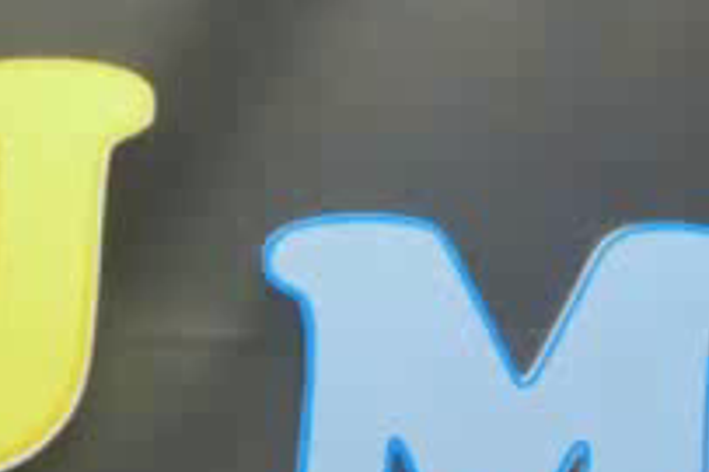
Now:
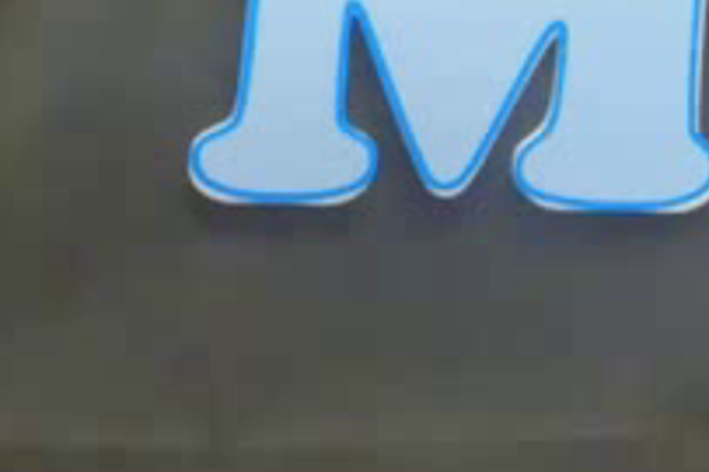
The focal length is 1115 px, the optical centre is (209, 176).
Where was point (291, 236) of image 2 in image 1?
out of view
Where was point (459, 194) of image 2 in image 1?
out of view
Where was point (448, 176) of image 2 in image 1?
out of view
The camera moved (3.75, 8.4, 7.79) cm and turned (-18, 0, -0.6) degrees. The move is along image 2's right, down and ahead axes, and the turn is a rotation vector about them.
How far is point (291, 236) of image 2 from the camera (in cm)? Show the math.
In image 1: out of view, so can't triangulate
Depth: about 73.3 cm
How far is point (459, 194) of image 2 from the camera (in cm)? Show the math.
In image 1: out of view, so can't triangulate
Depth: about 73.2 cm
